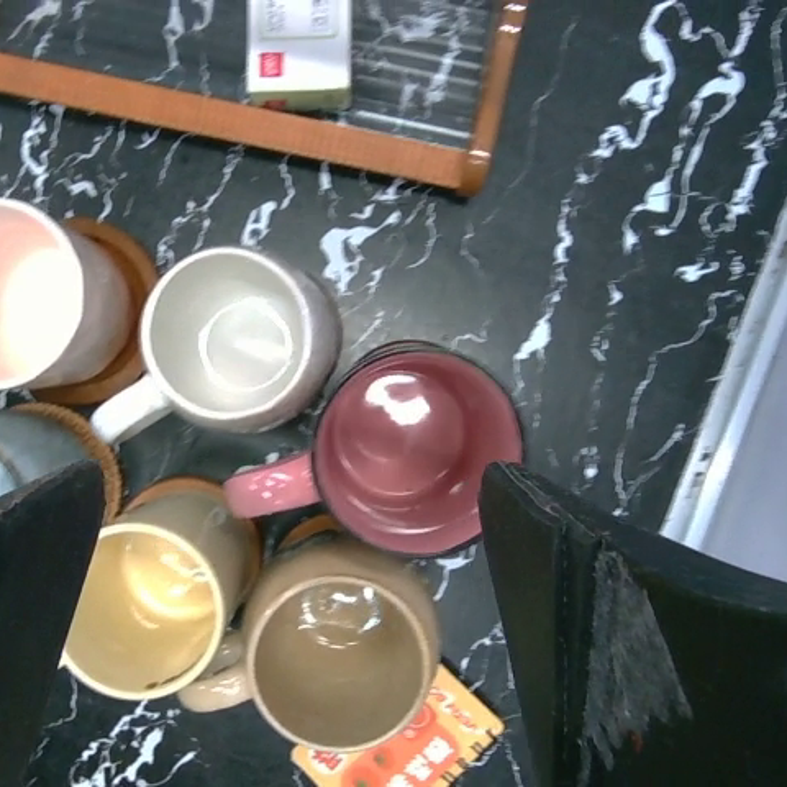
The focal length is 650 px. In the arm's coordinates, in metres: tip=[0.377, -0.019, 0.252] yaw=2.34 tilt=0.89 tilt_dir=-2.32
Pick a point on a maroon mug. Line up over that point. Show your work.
Maroon mug: pixel (410, 430)
Going straight down, the gripper lands at: (313, 442)
Gap right in the image ≈ 0.051 m
Gap up in the image ≈ 0.001 m
Image right, in the arm's axes = (cos(yaw), sin(yaw)) = (cos(2.34), sin(2.34)) = (-0.696, 0.718)
Image up, in the arm's axes = (-sin(yaw), cos(yaw)) = (-0.718, -0.696)
Move = gap right × image right + gap up × image up = 0.051 × (-0.696, 0.718) + 0.001 × (-0.718, -0.696) = (-0.036, 0.036) m
Goal = tip + move = (0.377, -0.019) + (-0.036, 0.036) = (0.341, 0.017) m
Length of the move = √((-0.036)² + 0.036²) = 0.051 m
Lined up before the move (within 0.02 m)? 0.051 ≥ 0.02, so no
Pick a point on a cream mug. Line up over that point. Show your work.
Cream mug: pixel (238, 328)
Going straight down, the gripper lands at: (313, 442)
Gap right in the image ≈ -0.048 m
Gap up in the image ≈ 0.058 m
Image right, in the arm's axes = (cos(yaw), sin(yaw)) = (cos(2.34), sin(2.34)) = (-0.696, 0.718)
Image up, in the arm's axes = (-sin(yaw), cos(yaw)) = (-0.718, -0.696)
Move = gap right × image right + gap up × image up = -0.048 × (-0.696, 0.718) + 0.058 × (-0.718, -0.696) = (-0.008, -0.075) m
Goal = tip + move = (0.377, -0.019) + (-0.008, -0.075) = (0.369, -0.094) m
Length of the move = √((-0.008)² + (-0.075)²) = 0.075 m
Lined up before the move (within 0.02 m)? 0.075 ≥ 0.02, so no
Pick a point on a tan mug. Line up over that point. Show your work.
Tan mug: pixel (336, 646)
Going straight down, the gripper lands at: (313, 442)
Gap right in the image ≈ 0.008 m
Gap up in the image ≈ -0.126 m
Image right, in the arm's axes = (cos(yaw), sin(yaw)) = (cos(2.34), sin(2.34)) = (-0.696, 0.718)
Image up, in the arm's axes = (-sin(yaw), cos(yaw)) = (-0.718, -0.696)
Move = gap right × image right + gap up × image up = 0.008 × (-0.696, 0.718) + (-0.126) × (-0.718, -0.696) = (0.085, 0.093) m
Goal = tip + move = (0.377, -0.019) + (0.085, 0.093) = (0.462, 0.074) m
Length of the move = √(0.085² + 0.093²) = 0.126 m
Lined up before the move (within 0.02 m)? 0.126 ≥ 0.02, so no
